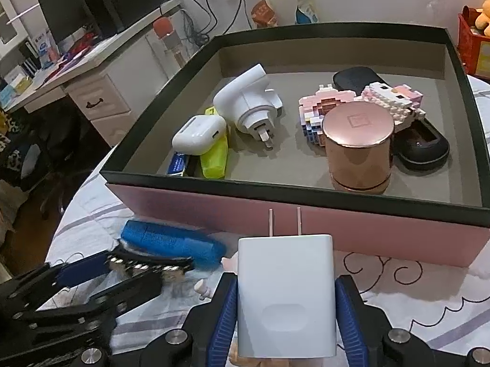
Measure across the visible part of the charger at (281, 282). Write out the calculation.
Physical span ≈ 3.8 cm
Edges: (238, 282), (334, 282)
Apparent span = 334 - 238 = 96 px
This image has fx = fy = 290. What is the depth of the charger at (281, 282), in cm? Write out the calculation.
Depth = focal length · physical span / apparent span = 290 · 3.8 / 96 = 11.5 cm
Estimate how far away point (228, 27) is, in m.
1.081
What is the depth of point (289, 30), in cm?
29.1
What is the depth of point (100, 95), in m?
0.867
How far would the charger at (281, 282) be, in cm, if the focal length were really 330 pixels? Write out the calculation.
Depth = focal length · physical span / apparent span = 330 · 3.8 / 96 = 13.1 cm
